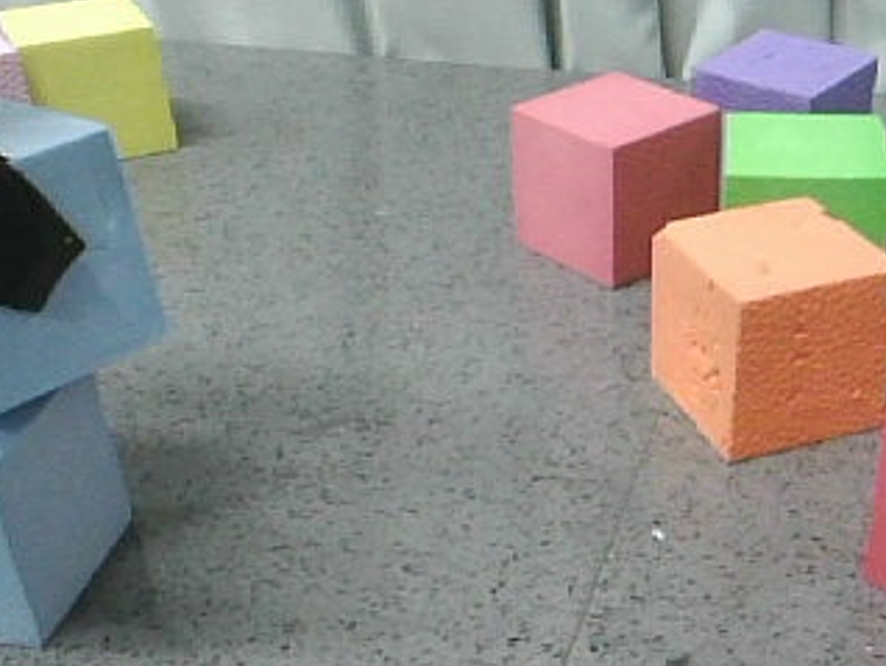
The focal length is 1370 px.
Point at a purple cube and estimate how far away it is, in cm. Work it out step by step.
Position in the image: (778, 71)
Opposite edges: (698, 69), (876, 75)
Apparent span = sqrt((876 - 698)^2 + (75 - 69)^2) = 178 px
True span ≈ 7.7 cm
Distance from the camera = focal length * true span / apparent span = 1370 * 7.7 / 178 = 59.3 cm
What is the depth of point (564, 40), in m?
0.76
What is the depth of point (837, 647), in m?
0.38
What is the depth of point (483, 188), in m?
0.64
